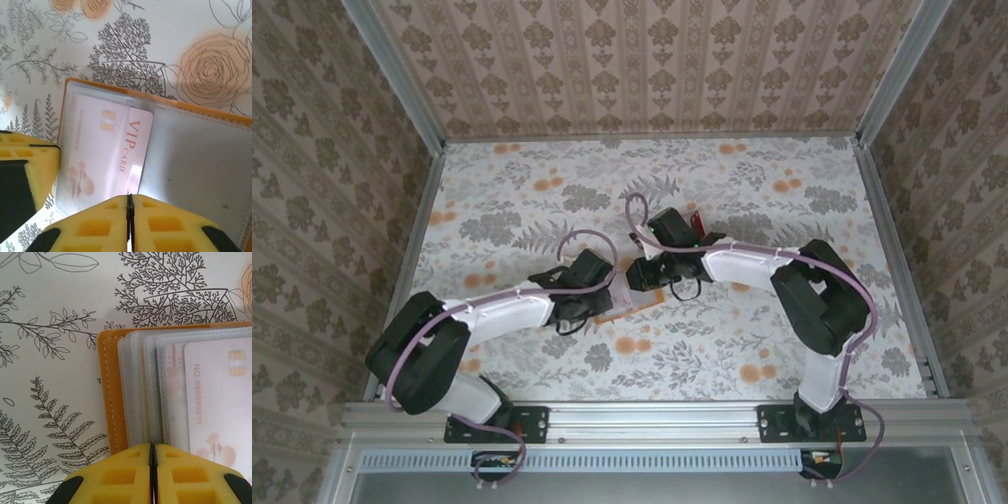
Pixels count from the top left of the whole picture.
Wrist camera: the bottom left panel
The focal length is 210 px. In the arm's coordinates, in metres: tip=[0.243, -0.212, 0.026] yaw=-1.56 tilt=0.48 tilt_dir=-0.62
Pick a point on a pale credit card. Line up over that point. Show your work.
Pale credit card: at (224, 404)
Spot straight below the gripper: (143, 440)
Offset right in the picture ≈ 0.031 m
Offset up in the picture ≈ 0.022 m
Picture right, in the arm's axes = (cos(yaw), sin(yaw)) = (cos(-1.56), sin(-1.56)) = (0.011, -1.000)
Picture up, in the arm's axes = (-sin(yaw), cos(yaw)) = (1.000, 0.011)
Move = offset right × picture right + offset up × picture up = 0.031 × (0.011, -1.000) + 0.022 × (1.000, 0.011) = (0.022, -0.031) m
Target = tip + move = (0.243, -0.212) + (0.022, -0.031) = (0.265, -0.243) m
Length of the move = √(0.022² + (-0.031)²) = 0.038 m
Lined up before the move (within 0.02 m)? 0.038 ≥ 0.02, so no
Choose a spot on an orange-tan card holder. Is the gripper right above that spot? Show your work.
Orange-tan card holder: at (107, 389)
Spot straight below the gripper: (143, 440)
Offset right in the picture ≈ -0.019 m
Offset up in the picture ≈ 0.028 m
Picture right, in the arm's axes = (cos(yaw), sin(yaw)) = (cos(-1.56), sin(-1.56)) = (0.011, -1.000)
Picture up, in the arm's axes = (-sin(yaw), cos(yaw)) = (1.000, 0.011)
Move = offset right × picture right + offset up × picture up = -0.019 × (0.011, -1.000) + 0.028 × (1.000, 0.011) = (0.028, 0.019) m
Target = tip + move = (0.243, -0.212) + (0.028, 0.019) = (0.271, -0.193) m
Length of the move = √(0.028² + 0.019²) = 0.034 m
Lined up (within 0.02 m)? 0.034 ≥ 0.02, so no
